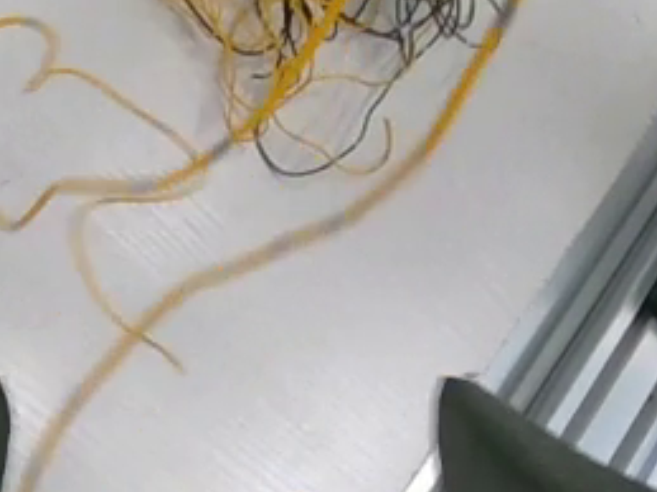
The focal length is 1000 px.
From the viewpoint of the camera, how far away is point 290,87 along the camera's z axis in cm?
46.9

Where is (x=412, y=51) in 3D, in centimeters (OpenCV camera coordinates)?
(3.7, -9.5, 50.2)

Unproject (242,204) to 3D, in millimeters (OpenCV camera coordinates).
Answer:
(-43, -18, 451)

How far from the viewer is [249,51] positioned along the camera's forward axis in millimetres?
464

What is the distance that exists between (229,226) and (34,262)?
89 millimetres

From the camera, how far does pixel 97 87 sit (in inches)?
17.00

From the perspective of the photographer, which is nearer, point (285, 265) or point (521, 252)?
point (285, 265)

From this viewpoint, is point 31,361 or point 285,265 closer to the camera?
point 31,361

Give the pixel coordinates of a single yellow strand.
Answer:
(90, 186)

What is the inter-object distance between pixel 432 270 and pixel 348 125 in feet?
0.263

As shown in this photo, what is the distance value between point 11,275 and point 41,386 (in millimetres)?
48

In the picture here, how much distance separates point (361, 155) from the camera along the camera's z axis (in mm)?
482

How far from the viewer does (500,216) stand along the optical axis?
20.04 inches

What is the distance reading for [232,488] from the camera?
42.4 centimetres

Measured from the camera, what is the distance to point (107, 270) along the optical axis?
1.373 ft

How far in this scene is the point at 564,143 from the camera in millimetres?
534

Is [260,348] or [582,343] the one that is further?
[582,343]

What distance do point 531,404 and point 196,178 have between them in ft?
0.650
